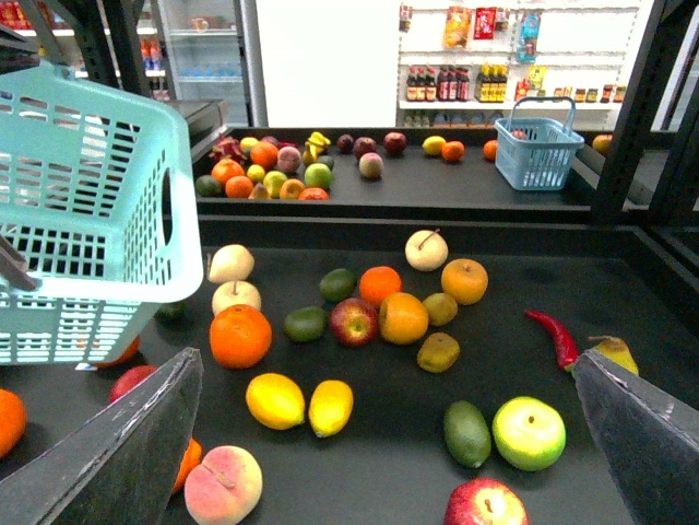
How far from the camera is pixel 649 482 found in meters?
0.079

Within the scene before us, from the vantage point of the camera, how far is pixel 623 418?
0.278 ft

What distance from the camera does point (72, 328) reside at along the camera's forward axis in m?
0.450

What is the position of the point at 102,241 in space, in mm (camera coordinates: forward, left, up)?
(643, 369, 39)

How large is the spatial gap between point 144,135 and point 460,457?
56.8 cm

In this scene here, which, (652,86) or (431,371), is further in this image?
(652,86)

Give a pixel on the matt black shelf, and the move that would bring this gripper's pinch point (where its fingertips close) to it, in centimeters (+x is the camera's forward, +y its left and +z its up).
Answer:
(382, 471), offset (44.4, -3.4, -23.4)

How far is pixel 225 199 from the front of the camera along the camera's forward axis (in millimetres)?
1172

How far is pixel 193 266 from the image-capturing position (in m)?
0.419

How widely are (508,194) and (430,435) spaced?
0.963 metres

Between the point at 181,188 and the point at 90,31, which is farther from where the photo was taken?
the point at 90,31

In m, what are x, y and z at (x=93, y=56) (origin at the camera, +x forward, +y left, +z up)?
(0.906, 0.539, 0.444)

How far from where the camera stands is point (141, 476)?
0.077 meters

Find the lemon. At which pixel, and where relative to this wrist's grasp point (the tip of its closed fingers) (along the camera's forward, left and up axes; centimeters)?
[330, 408], offset (47.6, 3.4, -16.4)

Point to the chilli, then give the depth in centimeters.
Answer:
[564, 342], 71.9 centimeters

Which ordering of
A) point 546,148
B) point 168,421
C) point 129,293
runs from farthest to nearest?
point 546,148 → point 129,293 → point 168,421

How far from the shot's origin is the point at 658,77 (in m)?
0.871

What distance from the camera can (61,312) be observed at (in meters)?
0.407

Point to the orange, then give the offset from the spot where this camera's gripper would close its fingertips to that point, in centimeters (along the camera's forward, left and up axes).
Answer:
[241, 336], offset (55.9, 17.1, -8.2)

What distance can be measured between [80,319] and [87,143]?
0.237m

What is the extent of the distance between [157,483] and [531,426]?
21.45 inches
